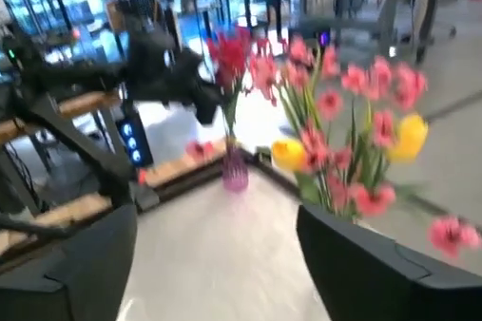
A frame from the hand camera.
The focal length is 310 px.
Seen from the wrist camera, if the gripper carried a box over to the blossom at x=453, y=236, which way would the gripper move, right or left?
Right.

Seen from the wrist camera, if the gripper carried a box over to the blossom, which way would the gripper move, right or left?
Right.

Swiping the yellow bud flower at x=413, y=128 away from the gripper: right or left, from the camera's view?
Right.

